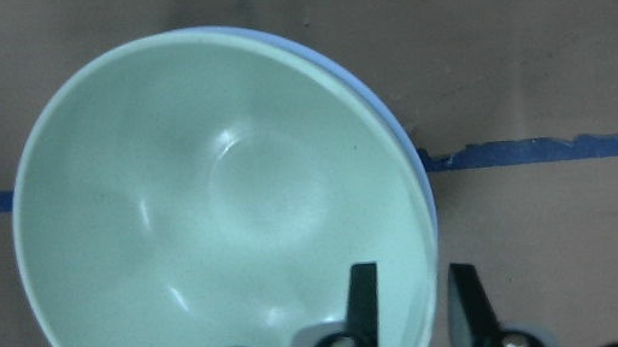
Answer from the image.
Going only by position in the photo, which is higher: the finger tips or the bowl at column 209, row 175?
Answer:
The bowl at column 209, row 175
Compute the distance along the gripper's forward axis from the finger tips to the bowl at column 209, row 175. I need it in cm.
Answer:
About 5.8 cm
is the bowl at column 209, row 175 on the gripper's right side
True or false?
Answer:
False
